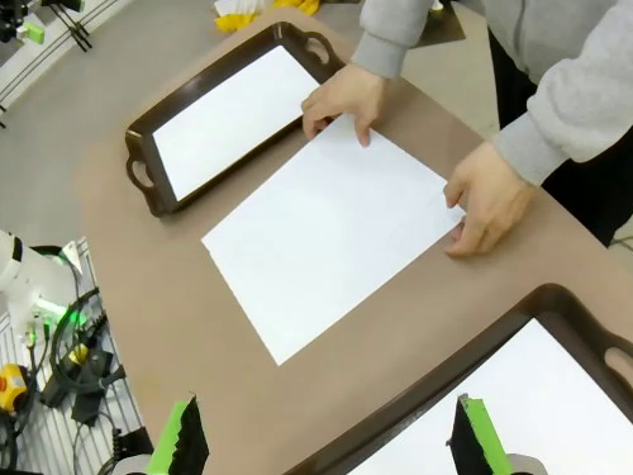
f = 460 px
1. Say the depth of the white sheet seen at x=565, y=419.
38.6 centimeters
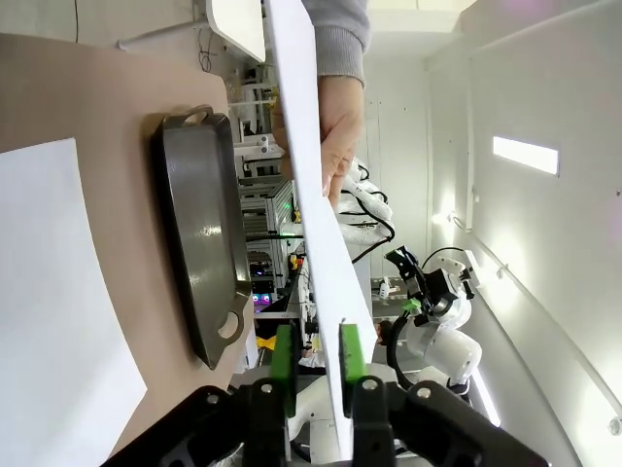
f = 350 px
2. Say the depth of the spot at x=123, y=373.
32.8 centimeters
